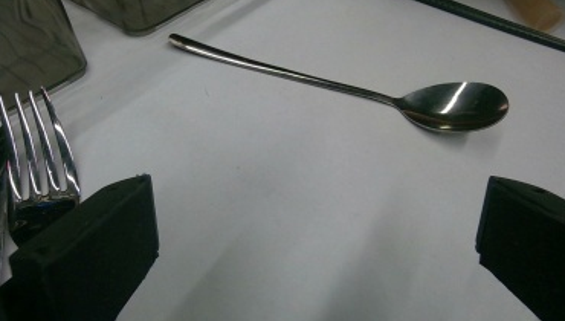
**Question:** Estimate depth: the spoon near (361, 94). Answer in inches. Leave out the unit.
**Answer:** 7.2

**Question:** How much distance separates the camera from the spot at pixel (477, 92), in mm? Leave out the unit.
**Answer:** 166

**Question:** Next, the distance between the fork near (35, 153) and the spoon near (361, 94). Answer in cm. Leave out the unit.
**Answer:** 15.7

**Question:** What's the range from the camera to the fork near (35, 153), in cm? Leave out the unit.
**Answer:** 13.9

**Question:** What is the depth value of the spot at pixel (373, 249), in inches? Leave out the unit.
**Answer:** 5.2

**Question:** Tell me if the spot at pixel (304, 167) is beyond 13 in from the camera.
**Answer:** No.

